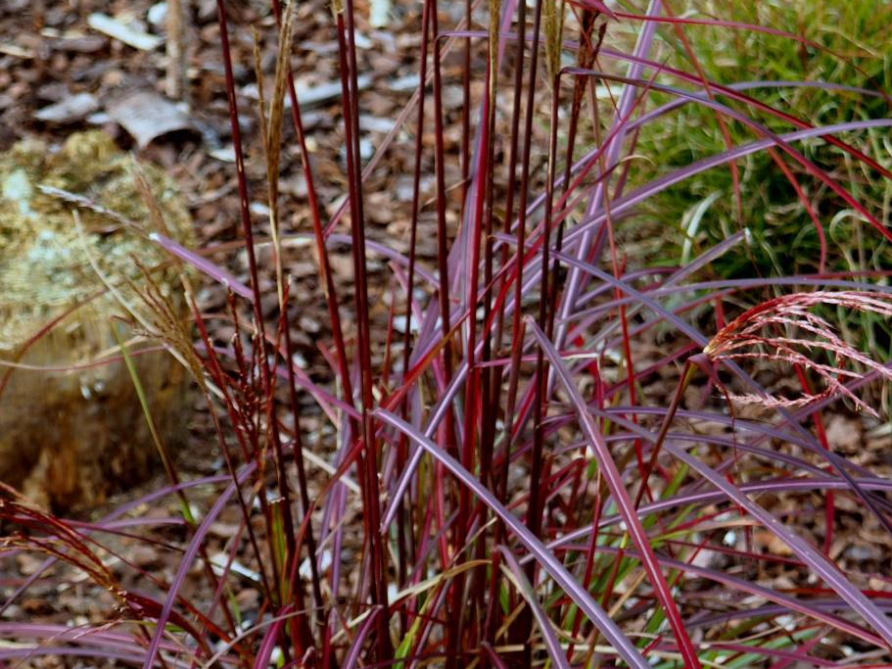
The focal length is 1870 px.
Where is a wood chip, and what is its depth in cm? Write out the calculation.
Location: (149, 117)
Edge pixels: (107, 110), (194, 126)
Size in the image = sqrt((194 - 107)^2 + (126 - 110)^2) = 88 px
True size ≈ 8.0 cm
Depth = focal length * true size / size in the image = 1870 * 8.0 / 88 = 170.0 cm
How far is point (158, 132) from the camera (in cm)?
165.9
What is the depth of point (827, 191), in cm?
142.8
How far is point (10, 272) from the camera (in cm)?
130.0
